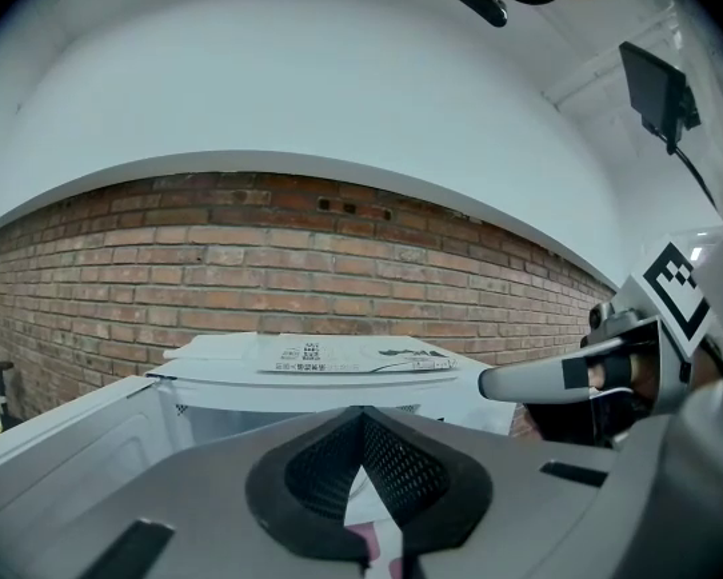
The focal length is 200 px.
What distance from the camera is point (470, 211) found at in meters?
0.629

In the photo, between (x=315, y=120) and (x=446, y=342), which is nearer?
(x=315, y=120)

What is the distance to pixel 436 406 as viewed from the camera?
21.3cm

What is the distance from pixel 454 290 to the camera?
0.666m

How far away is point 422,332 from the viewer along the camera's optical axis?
62.3cm

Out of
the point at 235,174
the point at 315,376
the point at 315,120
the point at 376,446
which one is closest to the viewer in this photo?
the point at 376,446

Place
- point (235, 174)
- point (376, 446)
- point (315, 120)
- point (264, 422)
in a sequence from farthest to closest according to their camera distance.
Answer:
point (235, 174) > point (315, 120) > point (264, 422) > point (376, 446)

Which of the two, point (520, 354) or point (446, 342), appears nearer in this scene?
point (446, 342)

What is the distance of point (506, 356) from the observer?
28.94 inches

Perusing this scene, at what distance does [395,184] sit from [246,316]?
54.7 centimetres

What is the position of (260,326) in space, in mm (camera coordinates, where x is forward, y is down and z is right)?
(498, 96, -270)

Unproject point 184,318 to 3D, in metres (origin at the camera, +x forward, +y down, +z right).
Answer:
(0.441, 0.070, -0.484)

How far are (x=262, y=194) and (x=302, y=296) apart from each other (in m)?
0.317

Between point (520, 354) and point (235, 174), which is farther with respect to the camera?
point (520, 354)

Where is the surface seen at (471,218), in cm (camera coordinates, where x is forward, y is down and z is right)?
(70.4, -27.8, 41.9)

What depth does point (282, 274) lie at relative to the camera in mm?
521

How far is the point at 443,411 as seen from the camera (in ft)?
0.707

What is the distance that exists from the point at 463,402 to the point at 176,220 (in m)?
0.772

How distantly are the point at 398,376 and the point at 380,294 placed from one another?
388mm

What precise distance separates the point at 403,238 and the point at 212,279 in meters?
0.567

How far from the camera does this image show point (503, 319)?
2.408 feet

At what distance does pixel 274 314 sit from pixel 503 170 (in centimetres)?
91.5

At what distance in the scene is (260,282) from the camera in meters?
0.505
